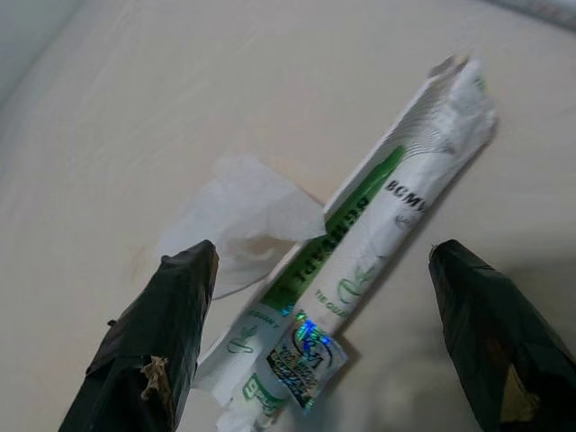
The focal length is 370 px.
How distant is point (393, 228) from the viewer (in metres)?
0.108

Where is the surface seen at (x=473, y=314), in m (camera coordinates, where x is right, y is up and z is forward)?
(0.040, -0.022, 0.078)

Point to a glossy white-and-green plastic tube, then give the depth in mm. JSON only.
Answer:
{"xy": [359, 262], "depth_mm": 110}

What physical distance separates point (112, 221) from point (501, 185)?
0.694 ft

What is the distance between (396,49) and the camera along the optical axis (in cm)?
14.1

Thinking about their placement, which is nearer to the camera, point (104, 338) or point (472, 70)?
point (104, 338)

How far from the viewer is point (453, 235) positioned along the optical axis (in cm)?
11.3

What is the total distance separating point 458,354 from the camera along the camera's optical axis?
0.084 meters

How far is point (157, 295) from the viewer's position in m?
0.076

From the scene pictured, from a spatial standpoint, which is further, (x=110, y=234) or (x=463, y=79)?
(x=110, y=234)

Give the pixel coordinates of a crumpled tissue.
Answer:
(238, 221)

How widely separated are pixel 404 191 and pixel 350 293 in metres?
0.035

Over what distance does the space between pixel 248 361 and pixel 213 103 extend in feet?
0.466

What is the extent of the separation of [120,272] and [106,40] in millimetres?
329

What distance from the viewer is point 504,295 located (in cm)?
7.4

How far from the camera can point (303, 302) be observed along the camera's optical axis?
11.7cm

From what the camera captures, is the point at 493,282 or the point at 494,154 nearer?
the point at 493,282

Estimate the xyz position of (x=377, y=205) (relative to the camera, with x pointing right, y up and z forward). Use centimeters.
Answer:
(2.7, 0.2, 11.1)

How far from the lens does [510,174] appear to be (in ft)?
0.355
